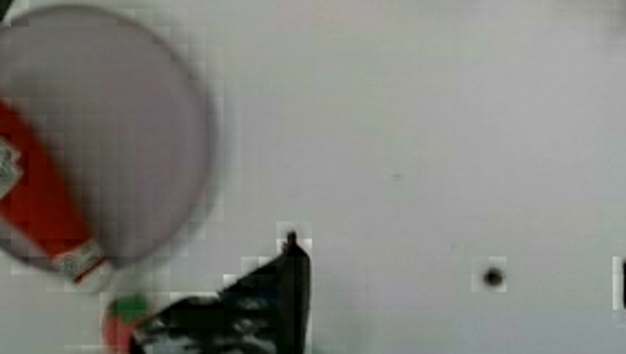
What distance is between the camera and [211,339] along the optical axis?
113mm

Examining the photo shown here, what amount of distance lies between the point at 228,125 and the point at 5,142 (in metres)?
0.182

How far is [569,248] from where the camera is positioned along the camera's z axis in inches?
24.42

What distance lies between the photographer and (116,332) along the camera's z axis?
61.4cm

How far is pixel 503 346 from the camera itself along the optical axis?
0.618 metres

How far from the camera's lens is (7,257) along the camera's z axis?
61.8cm

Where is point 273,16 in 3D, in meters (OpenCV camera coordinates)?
(-0.036, -0.146, 0.614)

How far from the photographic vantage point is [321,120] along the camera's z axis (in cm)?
61.6

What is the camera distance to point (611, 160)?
2.033 ft

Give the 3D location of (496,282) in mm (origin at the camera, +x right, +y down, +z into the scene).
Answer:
(166, 95, 619)

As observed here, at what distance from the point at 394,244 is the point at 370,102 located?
0.426 feet

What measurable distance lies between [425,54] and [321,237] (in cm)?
19.2

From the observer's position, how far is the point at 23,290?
0.617 m

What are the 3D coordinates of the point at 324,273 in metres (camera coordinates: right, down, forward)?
(0.010, 0.086, 0.615)

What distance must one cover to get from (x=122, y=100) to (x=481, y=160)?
326mm

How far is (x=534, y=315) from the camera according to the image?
0.618 meters

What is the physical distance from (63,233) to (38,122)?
105 mm
